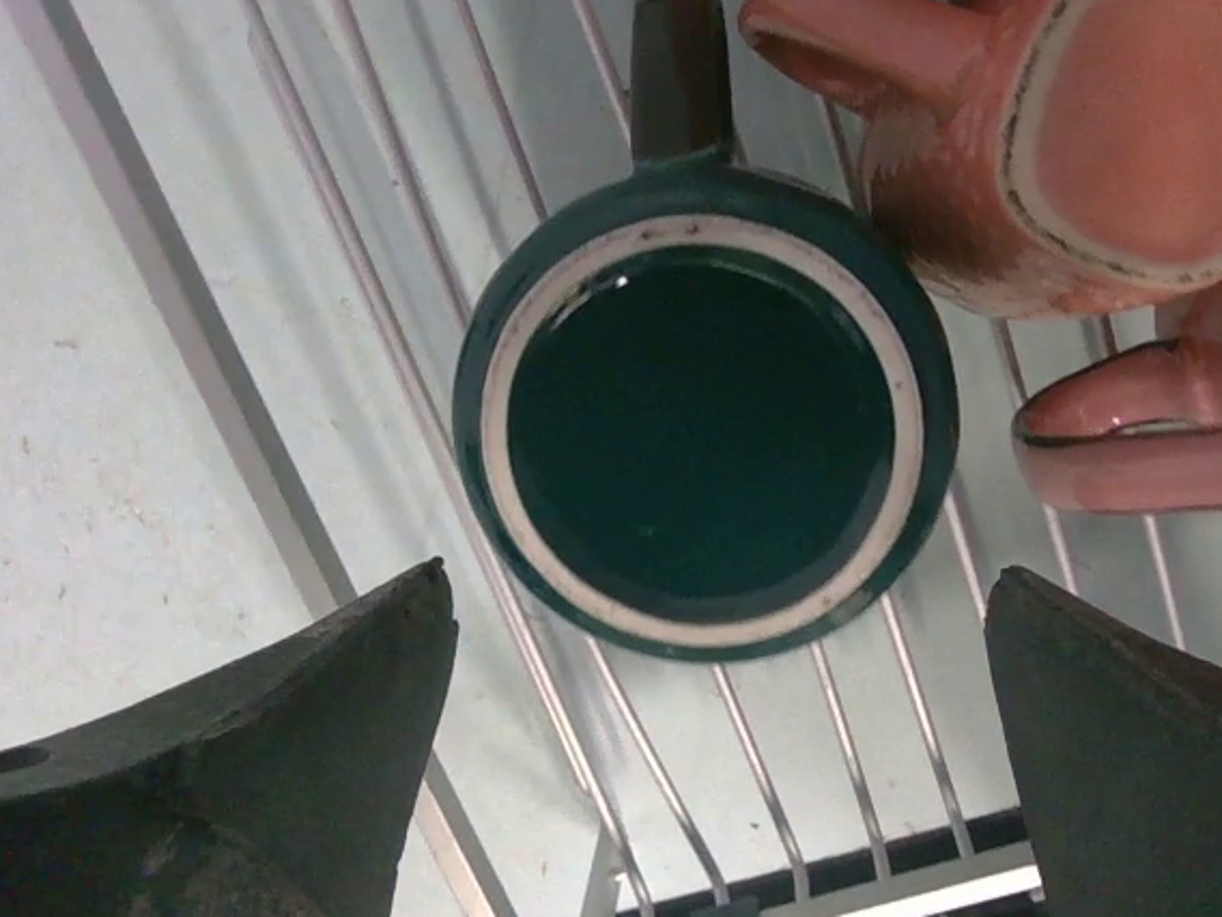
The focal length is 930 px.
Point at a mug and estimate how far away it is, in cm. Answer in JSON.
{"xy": [711, 418], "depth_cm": 14.5}
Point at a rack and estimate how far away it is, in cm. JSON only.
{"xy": [919, 894], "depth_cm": 24.3}
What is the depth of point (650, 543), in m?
0.15
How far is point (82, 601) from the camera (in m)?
0.30
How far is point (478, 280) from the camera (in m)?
0.27
